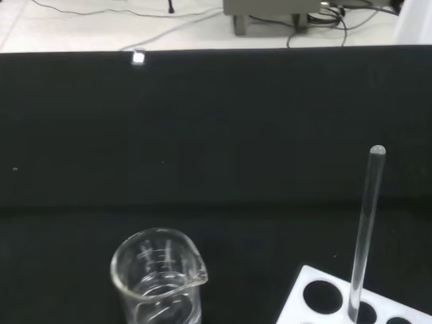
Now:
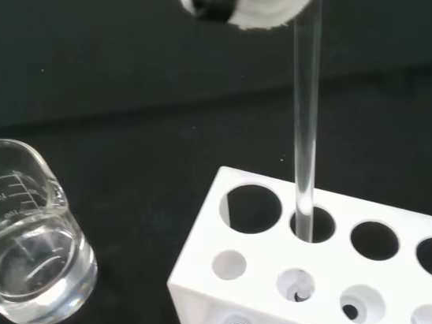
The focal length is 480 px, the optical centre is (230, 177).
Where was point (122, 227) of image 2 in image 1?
[218, 290]
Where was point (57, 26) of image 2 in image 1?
[172, 127]
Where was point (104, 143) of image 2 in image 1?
[206, 224]
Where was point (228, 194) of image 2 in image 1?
[307, 284]
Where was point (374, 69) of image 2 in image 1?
[409, 193]
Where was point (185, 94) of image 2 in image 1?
[265, 194]
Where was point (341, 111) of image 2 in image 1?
[381, 224]
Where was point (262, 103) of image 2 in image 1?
[323, 209]
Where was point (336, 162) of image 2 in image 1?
[375, 263]
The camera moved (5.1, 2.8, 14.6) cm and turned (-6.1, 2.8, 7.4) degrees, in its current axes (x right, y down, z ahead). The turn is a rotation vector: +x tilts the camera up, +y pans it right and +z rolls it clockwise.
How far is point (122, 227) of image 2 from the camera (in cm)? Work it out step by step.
Match in image 1: (218, 290)
Lens distortion: small
With the camera's turn undone = (218, 290) rotated by (6.1, -2.8, -7.4) degrees = (206, 240)
Disparity in x = 206 - 122 = 84 px
Pixels from centre = 206 - 230 = -24 px
Depth = (focal length * move right - pixels from centre * move ahead) / disparity = (480 * 5.1 - (-24) * 14.6) / 84 = (2448 - (-350.4)) / 84 = 2798.4 / 84 = 33.3 cm
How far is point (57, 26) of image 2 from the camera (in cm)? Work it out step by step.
Match in image 1: (172, 127)
Lens distortion: small
With the camera's turn undone = (172, 127) rotated by (6.1, -2.8, -7.4) degrees = (137, 84)
Disparity in x = 137 - 57 = 80 px
Pixels from centre = 137 - 230 = -93 px
Depth = (focal length * move right - pixels from centre * move ahead) / disparity = (480 * 5.1 - (-93) * 14.6) / 80 = (2448 - (-1357.8)) / 80 = 3805.8 / 80 = 47.6 cm
